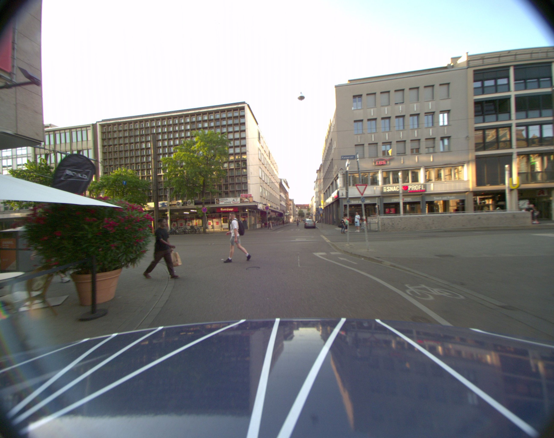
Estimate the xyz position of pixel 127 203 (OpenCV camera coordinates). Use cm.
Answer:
(-1949, -234, 2526)

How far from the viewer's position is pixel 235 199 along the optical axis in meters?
26.0

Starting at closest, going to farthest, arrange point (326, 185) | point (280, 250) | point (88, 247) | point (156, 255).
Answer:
1. point (88, 247)
2. point (156, 255)
3. point (280, 250)
4. point (326, 185)

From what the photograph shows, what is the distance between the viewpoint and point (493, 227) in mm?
15707

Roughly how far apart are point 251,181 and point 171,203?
1228cm

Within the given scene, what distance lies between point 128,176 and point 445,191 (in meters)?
39.5

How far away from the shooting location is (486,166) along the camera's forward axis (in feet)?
75.7

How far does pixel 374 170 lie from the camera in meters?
25.0

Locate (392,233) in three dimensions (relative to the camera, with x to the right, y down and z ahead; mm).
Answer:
(10144, 1057, 17242)

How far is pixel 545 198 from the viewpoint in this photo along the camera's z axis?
26.9 meters

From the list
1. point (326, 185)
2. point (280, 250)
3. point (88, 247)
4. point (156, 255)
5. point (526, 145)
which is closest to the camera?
point (88, 247)

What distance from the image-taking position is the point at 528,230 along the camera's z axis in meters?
15.1

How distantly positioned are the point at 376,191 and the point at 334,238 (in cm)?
1381

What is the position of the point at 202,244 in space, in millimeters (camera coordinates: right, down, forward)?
(-5804, 1784, 14979)

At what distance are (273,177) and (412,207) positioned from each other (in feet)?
93.7

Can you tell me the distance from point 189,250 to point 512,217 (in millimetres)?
25687

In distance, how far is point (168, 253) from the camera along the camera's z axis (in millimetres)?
5554

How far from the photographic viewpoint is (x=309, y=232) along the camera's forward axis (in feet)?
76.1

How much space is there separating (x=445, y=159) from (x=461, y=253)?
22724 mm

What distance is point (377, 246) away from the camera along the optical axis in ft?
33.0

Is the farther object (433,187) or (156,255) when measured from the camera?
(433,187)

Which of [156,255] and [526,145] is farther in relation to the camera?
[526,145]

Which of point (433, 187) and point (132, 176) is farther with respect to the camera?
point (132, 176)
